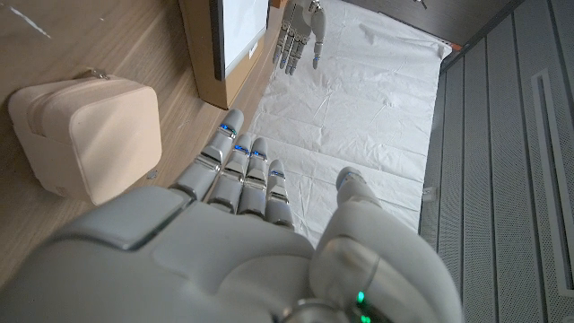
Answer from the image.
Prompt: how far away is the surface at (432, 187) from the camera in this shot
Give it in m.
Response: 1.76 meters

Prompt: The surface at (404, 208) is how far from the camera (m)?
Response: 0.85 meters

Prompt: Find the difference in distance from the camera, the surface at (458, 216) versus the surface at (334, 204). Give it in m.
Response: 0.61 meters

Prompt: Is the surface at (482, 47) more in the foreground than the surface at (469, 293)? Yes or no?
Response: no

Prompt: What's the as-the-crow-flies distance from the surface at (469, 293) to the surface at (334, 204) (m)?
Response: 1.15 meters

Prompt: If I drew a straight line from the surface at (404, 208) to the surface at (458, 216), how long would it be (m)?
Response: 0.96 meters

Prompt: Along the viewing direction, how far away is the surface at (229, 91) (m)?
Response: 0.38 meters

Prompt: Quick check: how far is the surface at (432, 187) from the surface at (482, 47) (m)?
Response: 1.22 meters

